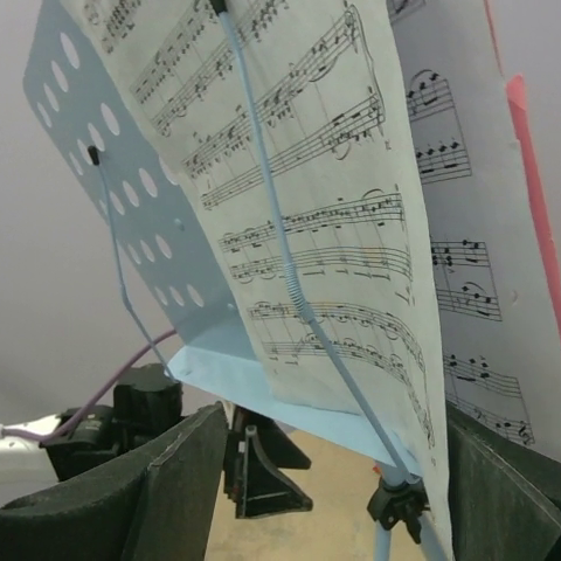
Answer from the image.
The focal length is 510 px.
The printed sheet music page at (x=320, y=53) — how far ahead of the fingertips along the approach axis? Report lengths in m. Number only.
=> 0.077
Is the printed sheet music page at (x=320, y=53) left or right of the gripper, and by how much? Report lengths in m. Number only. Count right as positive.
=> -0.001
